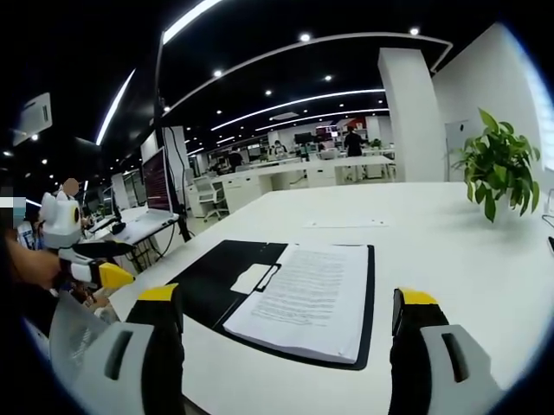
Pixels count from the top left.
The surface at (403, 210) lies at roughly 57.5 cm from the camera.
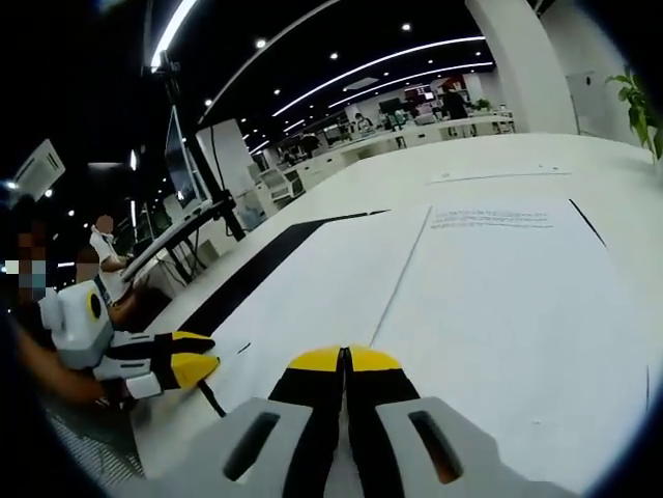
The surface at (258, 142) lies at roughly 499.9 cm from the camera.
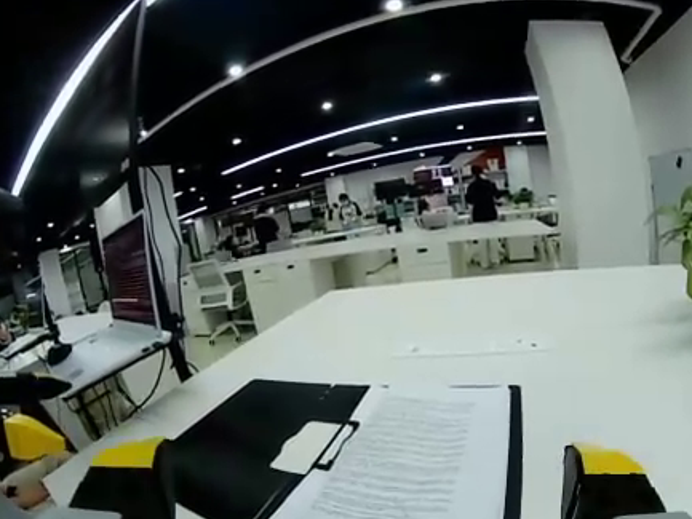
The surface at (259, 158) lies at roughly 580.0 cm from the camera.
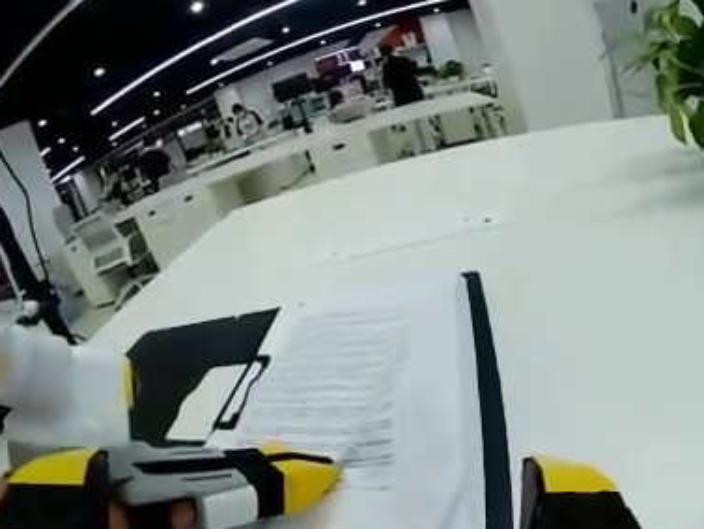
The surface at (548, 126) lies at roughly 238.5 cm from the camera.
